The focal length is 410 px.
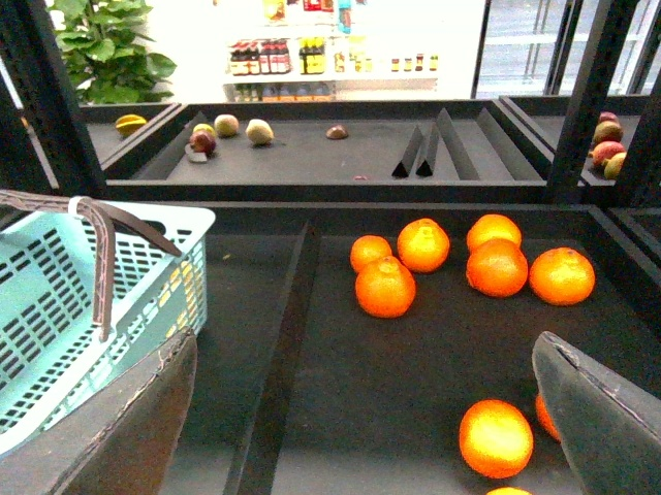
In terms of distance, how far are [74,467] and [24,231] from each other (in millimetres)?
683

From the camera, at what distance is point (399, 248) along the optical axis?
781 mm

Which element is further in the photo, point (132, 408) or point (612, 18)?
point (612, 18)

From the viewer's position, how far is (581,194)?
2.824 ft

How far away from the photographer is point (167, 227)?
0.60 meters

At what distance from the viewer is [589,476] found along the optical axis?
0.08 metres

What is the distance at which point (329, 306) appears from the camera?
71.6 cm

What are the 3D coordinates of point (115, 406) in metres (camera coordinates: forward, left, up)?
(0.071, 0.038, -0.027)

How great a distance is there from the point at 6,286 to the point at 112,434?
0.66 m

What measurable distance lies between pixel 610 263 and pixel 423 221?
340 millimetres

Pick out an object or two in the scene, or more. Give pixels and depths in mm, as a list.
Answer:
- basket [61,310]: 658 mm

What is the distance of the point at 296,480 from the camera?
1.578ft

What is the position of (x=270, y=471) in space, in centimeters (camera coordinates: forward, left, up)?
(47.4, 7.1, -25.5)

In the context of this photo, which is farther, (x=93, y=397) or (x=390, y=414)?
(x=390, y=414)

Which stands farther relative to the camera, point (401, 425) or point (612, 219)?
point (612, 219)

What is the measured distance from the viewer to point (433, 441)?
0.51 m

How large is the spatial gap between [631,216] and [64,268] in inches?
40.58

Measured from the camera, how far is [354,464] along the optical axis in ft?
1.61
